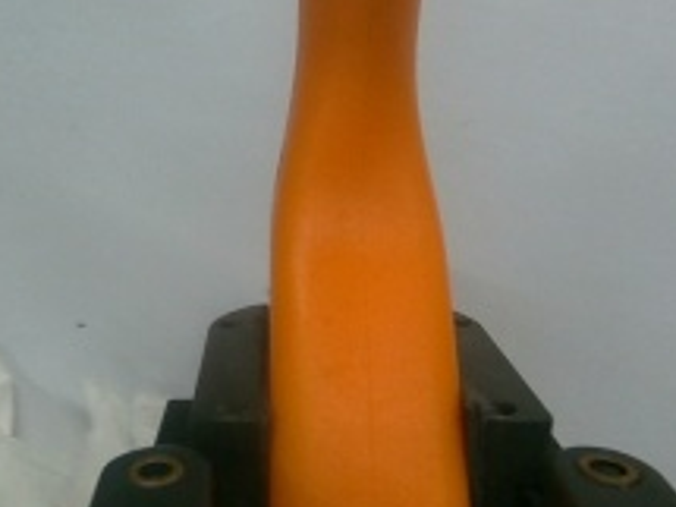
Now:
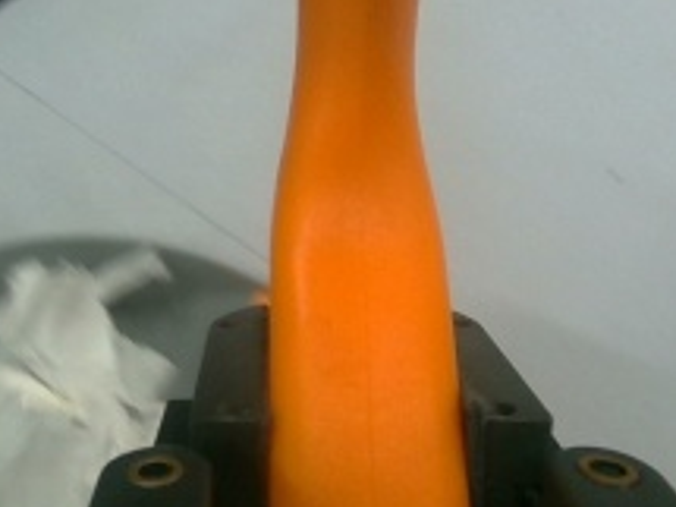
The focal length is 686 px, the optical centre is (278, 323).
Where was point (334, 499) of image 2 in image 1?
moved
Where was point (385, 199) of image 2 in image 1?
moved
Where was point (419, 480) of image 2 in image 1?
moved
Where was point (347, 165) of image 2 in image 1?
moved
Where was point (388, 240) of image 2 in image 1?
moved
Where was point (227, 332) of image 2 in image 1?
on the gripper
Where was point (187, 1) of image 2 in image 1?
out of view
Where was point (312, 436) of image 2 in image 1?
moved
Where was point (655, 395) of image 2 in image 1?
out of view
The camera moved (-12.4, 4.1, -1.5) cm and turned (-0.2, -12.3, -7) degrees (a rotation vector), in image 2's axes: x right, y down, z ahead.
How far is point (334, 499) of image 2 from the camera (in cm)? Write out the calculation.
In image 1: it moved, so can't triangulate
Depth by eye: about 7.7 cm
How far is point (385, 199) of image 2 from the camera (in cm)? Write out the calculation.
In image 1: it moved, so can't triangulate
Depth by eye: about 9.1 cm
